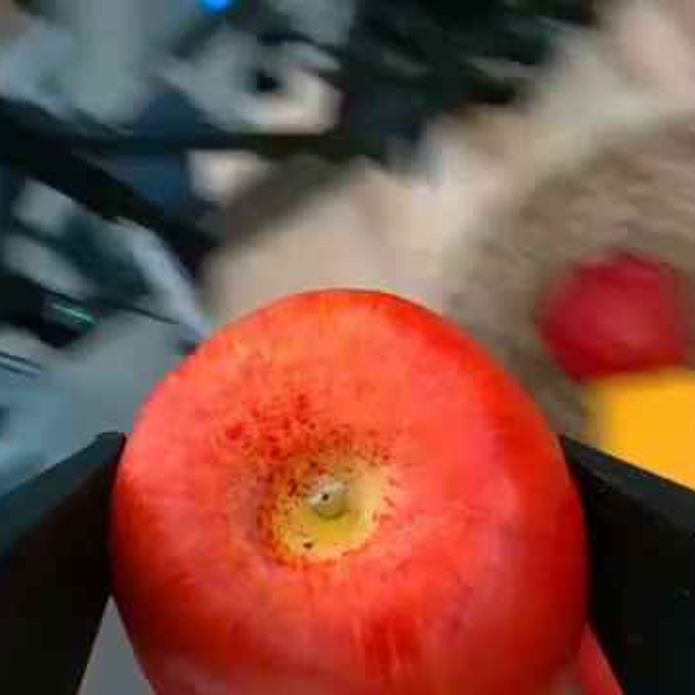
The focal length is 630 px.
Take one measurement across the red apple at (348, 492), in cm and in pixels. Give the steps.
True span: about 6.2 cm
Opposite edges: (114, 492), (574, 492)
Apparent span = 574 - 114 = 460 px
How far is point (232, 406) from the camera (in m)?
0.086
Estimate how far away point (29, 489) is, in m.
0.082
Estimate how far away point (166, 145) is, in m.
0.576
